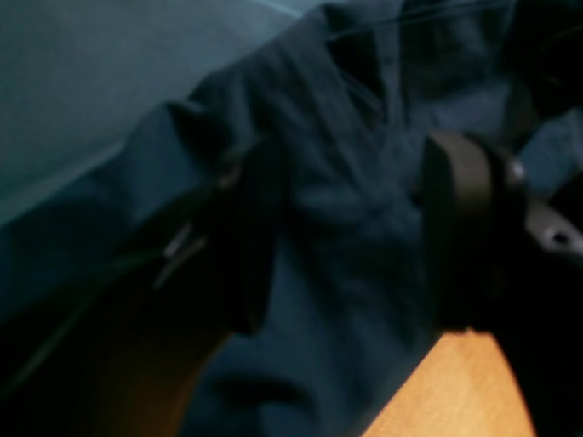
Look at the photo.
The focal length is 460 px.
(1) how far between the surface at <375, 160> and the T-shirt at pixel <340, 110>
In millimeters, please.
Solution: Around 28 millimeters.
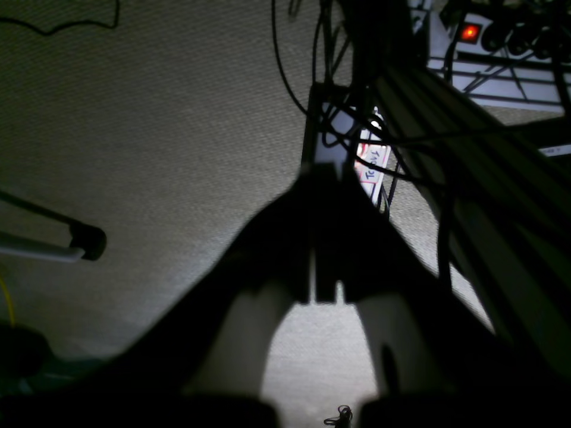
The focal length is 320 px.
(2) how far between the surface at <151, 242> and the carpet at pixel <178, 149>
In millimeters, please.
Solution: Around 262 millimeters.
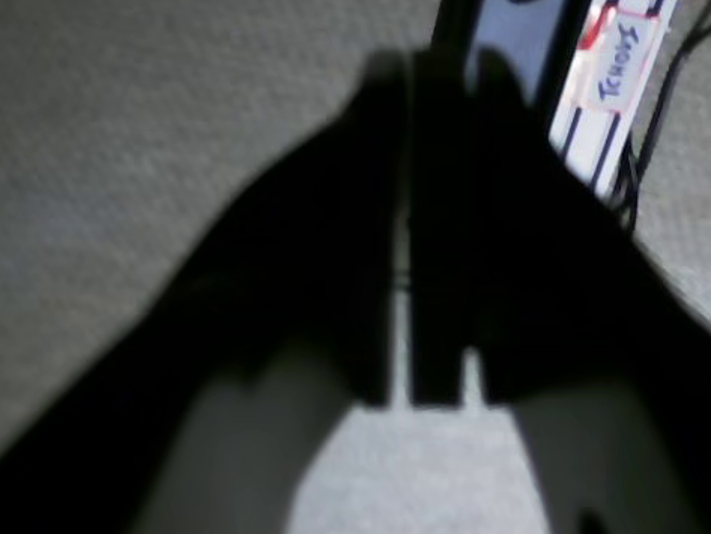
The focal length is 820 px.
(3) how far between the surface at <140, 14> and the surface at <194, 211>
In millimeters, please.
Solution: Around 170 millimeters.
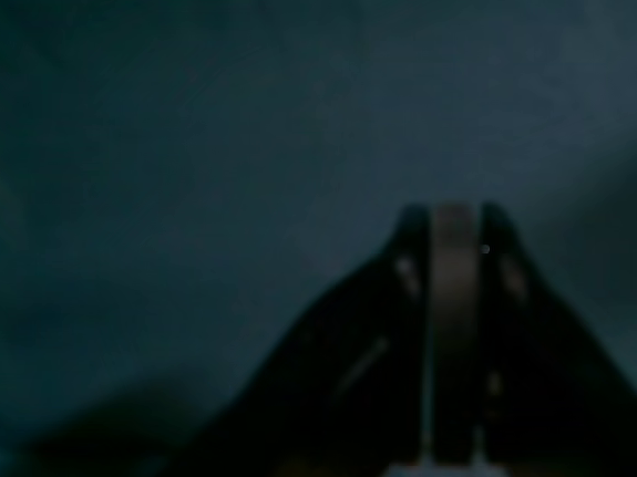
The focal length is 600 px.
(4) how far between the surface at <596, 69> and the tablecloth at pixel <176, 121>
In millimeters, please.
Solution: Around 130 millimeters.
